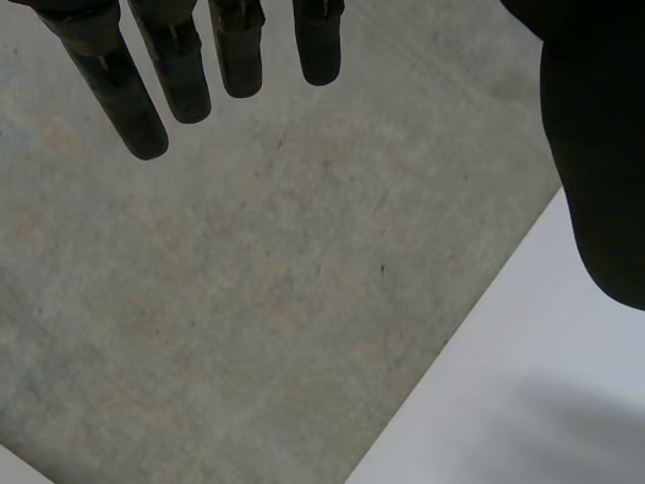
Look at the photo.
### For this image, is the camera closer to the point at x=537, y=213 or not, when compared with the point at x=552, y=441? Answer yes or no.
No

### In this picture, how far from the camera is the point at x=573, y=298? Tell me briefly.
Maybe 13.1in.

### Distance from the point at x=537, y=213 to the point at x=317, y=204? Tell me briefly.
Somewhere around 9.2in.

